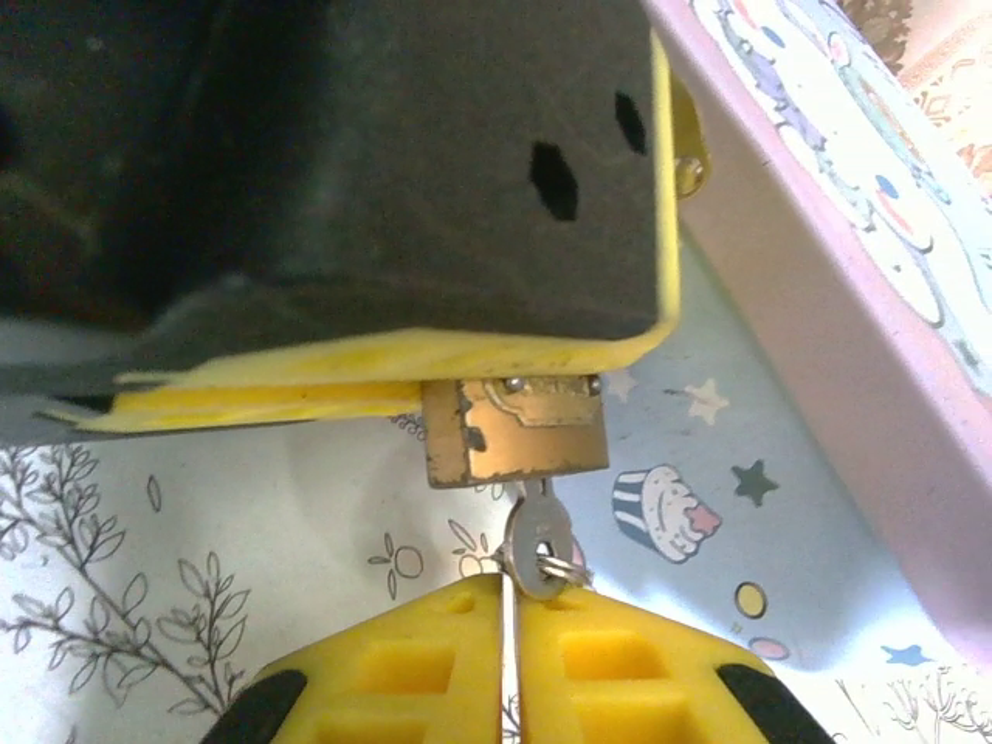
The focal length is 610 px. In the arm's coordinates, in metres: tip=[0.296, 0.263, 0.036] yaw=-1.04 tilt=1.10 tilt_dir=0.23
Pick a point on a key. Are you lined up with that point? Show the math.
Key: at (540, 546)
Where the gripper would land if lowered straight down: (508, 602)
Offset right in the image ≈ -0.005 m, ignoring height (the point only appears right of the landing spot because of the viewpoint)
Offset up in the image ≈ 0.004 m
Image right, in the arm's axes = (cos(yaw), sin(yaw)) = (cos(-1.04), sin(-1.04)) = (0.506, -0.862)
Image up, in the arm's axes = (-sin(yaw), cos(yaw)) = (0.862, 0.506)
Move = offset right · image right + offset up · image up = -0.005 · (0.506, -0.862) + 0.004 · (0.862, 0.506) = (0.001, 0.006) m
New position = tip + move = (0.296, 0.263) + (0.001, 0.006) = (0.297, 0.269) m
Length of the move = √(0.001² + 0.006²) = 0.006 m
Lined up (within 0.02 m)? 0.006 < 0.02, so yes
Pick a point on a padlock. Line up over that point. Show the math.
Padlock: at (520, 437)
Where the gripper would land if lowered straight down: (508, 602)
Offset right in the image ≈ -0.014 m
Offset up in the image ≈ 0.013 m
Image right, in the arm's axes = (cos(yaw), sin(yaw)) = (cos(-1.04), sin(-1.04)) = (0.506, -0.862)
Image up, in the arm's axes = (-sin(yaw), cos(yaw)) = (0.862, 0.506)
Move = offset right · image right + offset up · image up = -0.014 · (0.506, -0.862) + 0.013 · (0.862, 0.506) = (0.004, 0.019) m
New position = tip + move = (0.296, 0.263) + (0.004, 0.019) = (0.300, 0.282) m
Length of the move = √(0.004² + 0.019²) = 0.019 m
Already lined up (within 0.02 m)? 0.019 < 0.02, so yes
